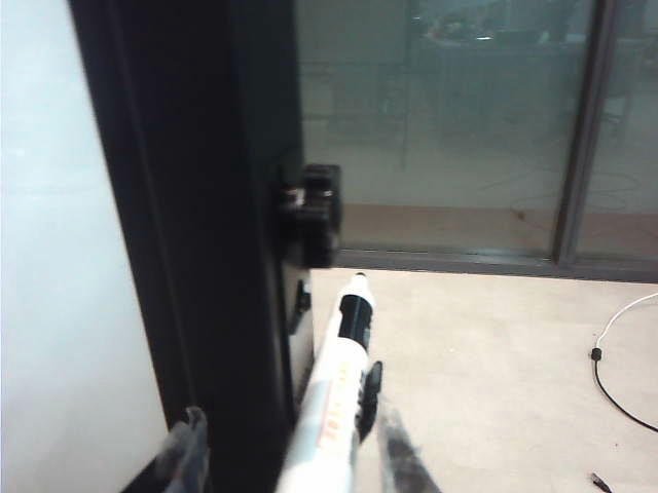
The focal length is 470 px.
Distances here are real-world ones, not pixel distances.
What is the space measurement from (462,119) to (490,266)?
57.7cm

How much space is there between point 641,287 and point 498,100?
2.947 feet

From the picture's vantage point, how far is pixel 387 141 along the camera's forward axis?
166.9cm

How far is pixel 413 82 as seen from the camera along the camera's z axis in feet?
5.16

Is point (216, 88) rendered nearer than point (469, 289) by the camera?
Yes

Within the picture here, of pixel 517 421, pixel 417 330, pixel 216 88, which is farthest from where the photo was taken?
pixel 417 330

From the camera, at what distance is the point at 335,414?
107mm

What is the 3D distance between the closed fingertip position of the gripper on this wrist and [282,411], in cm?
1.0

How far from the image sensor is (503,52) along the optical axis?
1.50 metres

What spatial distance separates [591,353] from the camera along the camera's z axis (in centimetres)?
140.8

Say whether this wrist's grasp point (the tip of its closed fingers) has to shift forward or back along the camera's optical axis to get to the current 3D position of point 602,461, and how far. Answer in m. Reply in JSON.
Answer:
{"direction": "forward", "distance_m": 0.970}

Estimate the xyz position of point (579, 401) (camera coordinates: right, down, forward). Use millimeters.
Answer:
(644, 411, 1238)

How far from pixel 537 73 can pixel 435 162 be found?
0.42 m

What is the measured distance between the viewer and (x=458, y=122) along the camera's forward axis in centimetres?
161.5

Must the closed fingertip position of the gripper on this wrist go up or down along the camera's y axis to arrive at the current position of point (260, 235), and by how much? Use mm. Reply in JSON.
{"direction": "up", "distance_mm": 39}

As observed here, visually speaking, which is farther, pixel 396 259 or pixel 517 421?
pixel 396 259

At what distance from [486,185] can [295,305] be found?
5.601 ft

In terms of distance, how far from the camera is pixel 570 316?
158.4 centimetres

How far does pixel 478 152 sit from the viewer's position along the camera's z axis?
1.65m

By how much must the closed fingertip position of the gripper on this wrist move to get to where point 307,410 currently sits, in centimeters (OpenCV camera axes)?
(0.3, 0.1, 1.3)

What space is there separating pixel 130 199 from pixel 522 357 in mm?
1474

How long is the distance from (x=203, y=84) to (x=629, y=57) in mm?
1770

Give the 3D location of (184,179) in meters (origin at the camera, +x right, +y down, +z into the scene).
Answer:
(-0.026, -0.012, 0.082)

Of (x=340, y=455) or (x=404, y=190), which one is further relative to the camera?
(x=404, y=190)

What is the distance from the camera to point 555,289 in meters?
1.75

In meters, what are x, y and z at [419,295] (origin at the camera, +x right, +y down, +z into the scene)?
(0.311, 0.184, 1.707)

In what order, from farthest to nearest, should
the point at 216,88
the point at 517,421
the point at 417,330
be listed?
1. the point at 417,330
2. the point at 517,421
3. the point at 216,88
